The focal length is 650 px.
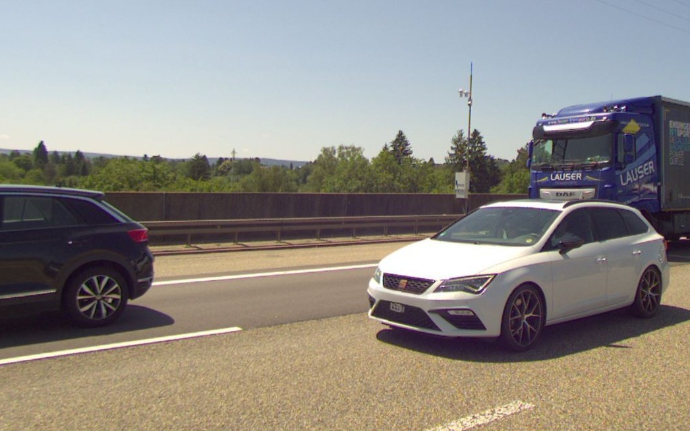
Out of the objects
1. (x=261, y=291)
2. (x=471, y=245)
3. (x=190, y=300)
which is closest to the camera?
(x=471, y=245)

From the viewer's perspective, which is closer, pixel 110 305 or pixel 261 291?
pixel 110 305

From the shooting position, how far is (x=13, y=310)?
22.5ft

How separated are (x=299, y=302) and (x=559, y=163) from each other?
964 centimetres

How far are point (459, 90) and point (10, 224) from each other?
706 inches

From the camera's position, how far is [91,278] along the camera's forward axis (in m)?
7.32

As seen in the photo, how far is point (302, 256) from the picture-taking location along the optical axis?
50.6 ft

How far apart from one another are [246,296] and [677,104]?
1312cm

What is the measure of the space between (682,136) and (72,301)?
15.6 metres

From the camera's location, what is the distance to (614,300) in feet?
24.0

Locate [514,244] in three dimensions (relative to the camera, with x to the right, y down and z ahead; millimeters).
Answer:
(1741, 281, 6662)

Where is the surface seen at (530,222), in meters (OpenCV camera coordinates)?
(2.29, 0.08, 8.00)

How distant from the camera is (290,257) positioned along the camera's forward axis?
15.0 meters

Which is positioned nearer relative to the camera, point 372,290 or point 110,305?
point 372,290

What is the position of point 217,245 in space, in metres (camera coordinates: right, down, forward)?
(-3.23, 0.73, 16.81)

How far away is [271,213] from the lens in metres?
19.0

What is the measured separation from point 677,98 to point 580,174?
3.75 metres

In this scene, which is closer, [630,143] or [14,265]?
[14,265]

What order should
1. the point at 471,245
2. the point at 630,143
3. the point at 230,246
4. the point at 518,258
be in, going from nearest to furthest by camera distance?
the point at 518,258 < the point at 471,245 < the point at 630,143 < the point at 230,246

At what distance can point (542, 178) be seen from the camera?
16481 mm

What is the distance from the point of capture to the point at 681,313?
8128 millimetres

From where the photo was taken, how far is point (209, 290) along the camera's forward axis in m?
10.1

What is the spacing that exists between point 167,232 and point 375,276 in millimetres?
10026
